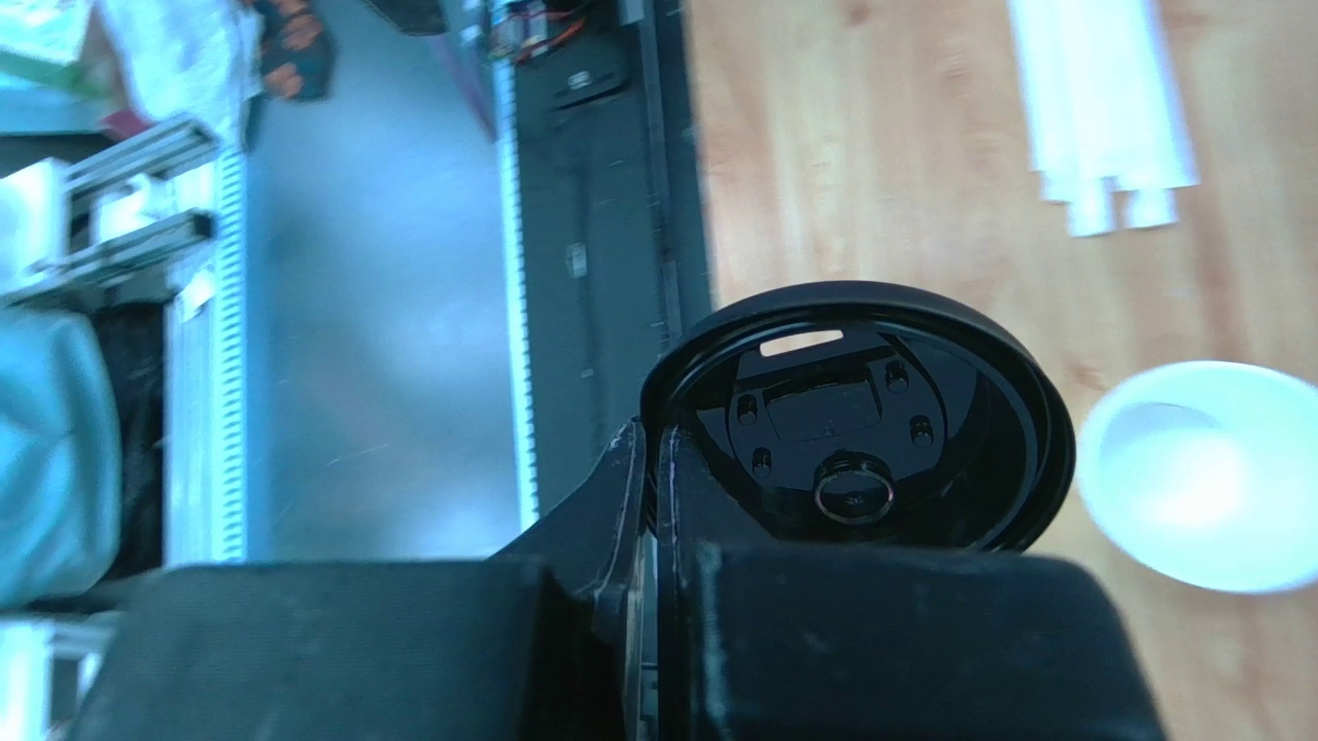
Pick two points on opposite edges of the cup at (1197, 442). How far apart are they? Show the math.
True size ≈ 8.8 cm
Opposite edges: (1197, 361), (1197, 586)
Size in pixels = 586 - 361 = 225 px
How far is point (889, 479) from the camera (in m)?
0.15
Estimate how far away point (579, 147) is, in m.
0.51
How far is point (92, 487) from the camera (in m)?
0.73
